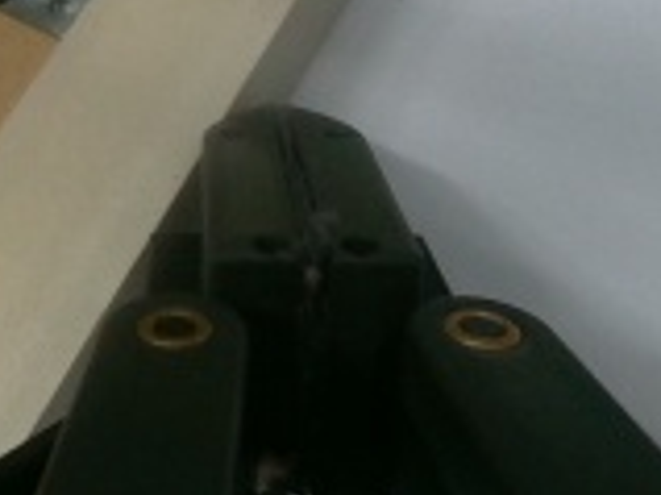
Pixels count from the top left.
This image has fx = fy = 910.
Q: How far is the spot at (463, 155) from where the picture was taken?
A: 11.8 cm or so.
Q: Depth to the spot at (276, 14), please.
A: The depth is 9.2 cm.
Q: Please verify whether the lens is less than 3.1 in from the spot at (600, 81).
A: no
